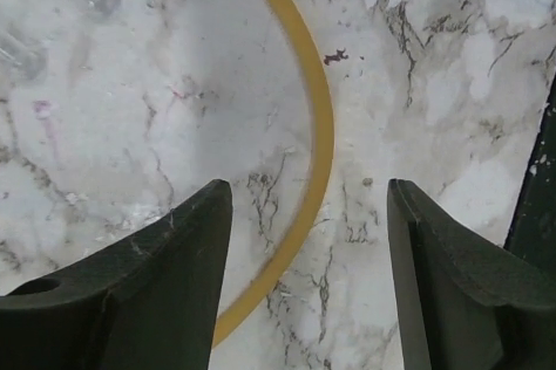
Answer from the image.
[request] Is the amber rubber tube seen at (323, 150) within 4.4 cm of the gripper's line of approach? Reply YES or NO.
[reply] YES
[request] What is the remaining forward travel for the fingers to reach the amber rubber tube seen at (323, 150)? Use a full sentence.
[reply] The gripper's remaining advance to be level with the amber rubber tube seen at (323, 150) is 41 mm.
